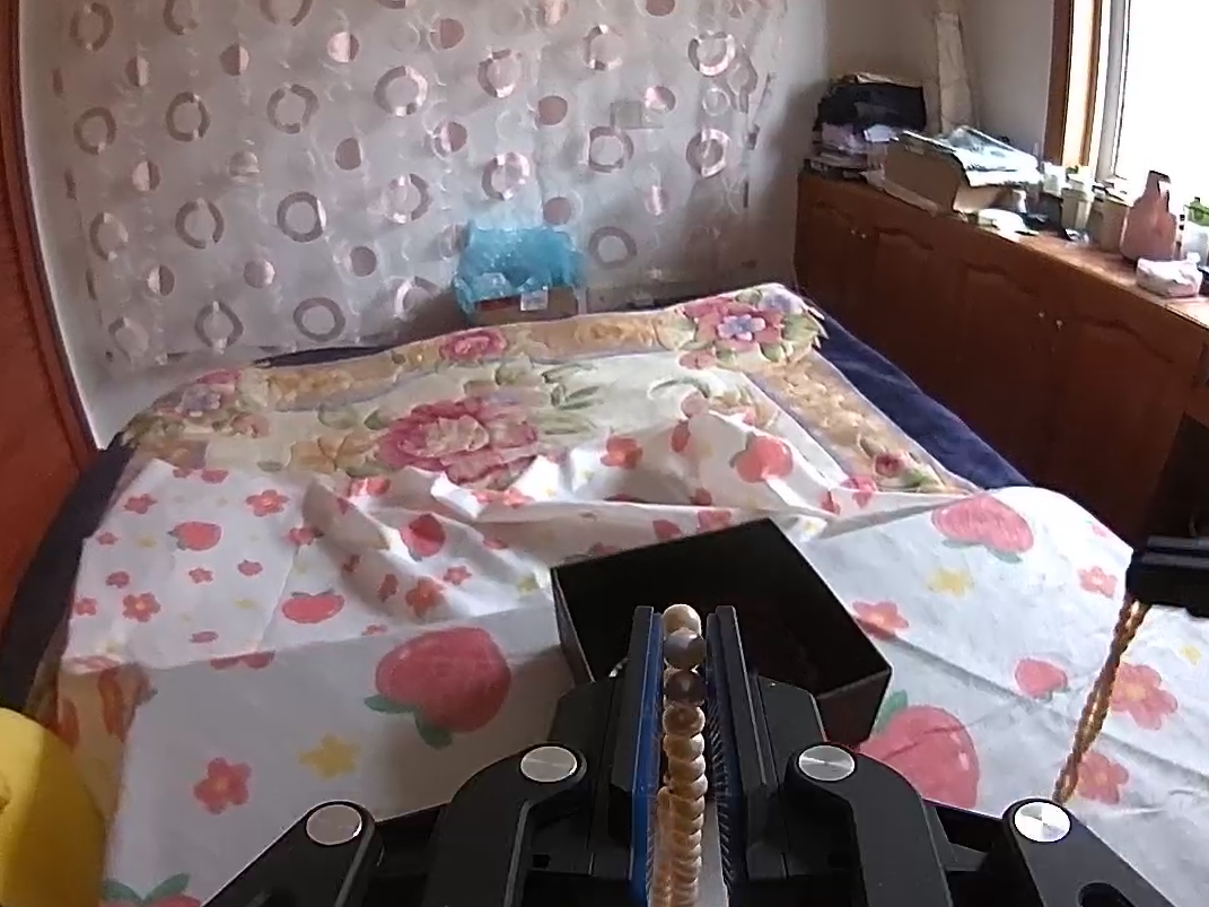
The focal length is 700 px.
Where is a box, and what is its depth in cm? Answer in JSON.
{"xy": [802, 637], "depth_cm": 36.0}
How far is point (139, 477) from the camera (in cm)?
85.0
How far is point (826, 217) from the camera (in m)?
2.17
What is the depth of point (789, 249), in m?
2.36
